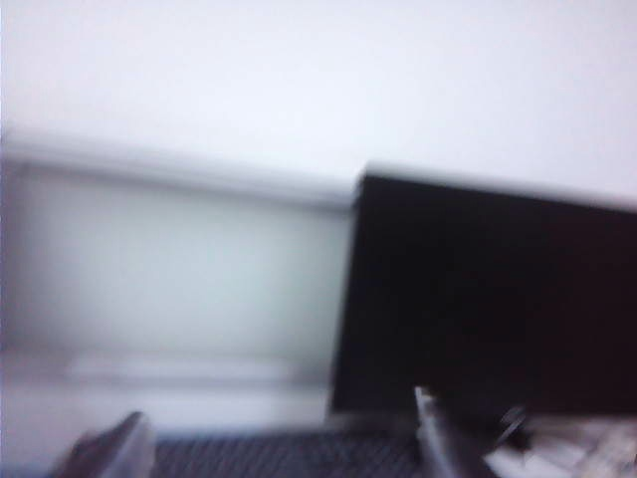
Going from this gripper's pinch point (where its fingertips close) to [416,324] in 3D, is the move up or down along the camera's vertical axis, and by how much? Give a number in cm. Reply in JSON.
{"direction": "down", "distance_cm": 7.4}

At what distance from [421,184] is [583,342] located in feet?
1.126

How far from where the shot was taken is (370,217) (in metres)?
0.567

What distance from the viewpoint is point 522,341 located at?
63.6 cm

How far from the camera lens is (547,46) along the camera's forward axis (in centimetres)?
73.0

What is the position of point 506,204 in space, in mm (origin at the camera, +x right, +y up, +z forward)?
(238, 47, 602)

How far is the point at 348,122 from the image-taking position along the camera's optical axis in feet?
2.159

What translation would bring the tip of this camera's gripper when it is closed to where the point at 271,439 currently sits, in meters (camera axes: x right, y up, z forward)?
(-0.069, -0.241, 0.538)

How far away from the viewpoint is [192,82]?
1.953 ft

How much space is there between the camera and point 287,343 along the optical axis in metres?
0.677

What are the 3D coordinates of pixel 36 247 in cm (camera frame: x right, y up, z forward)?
(-37.2, -0.9, 58.1)

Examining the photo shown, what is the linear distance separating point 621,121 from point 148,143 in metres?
0.771

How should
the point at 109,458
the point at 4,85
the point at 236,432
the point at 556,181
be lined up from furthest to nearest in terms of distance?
1. the point at 556,181
2. the point at 236,432
3. the point at 4,85
4. the point at 109,458

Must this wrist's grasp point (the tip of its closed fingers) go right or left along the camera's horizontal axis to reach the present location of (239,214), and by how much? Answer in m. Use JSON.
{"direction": "left", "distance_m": 0.115}

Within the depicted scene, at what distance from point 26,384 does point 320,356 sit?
38.8 cm

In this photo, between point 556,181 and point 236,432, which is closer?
point 236,432

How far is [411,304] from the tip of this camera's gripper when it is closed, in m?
0.516

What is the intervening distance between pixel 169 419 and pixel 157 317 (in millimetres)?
139

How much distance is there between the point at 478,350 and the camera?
624 millimetres

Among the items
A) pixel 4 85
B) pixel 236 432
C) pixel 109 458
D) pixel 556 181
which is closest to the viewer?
pixel 109 458

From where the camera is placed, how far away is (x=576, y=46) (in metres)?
0.744

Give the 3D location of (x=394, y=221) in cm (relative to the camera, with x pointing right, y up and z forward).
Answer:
(8.6, 2.4, 57.4)

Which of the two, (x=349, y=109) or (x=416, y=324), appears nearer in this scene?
(x=416, y=324)

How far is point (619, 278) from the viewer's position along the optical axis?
25.77 inches

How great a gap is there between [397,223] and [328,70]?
24.6 cm

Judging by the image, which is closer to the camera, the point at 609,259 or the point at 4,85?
the point at 4,85

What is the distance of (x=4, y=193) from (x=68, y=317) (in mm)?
174
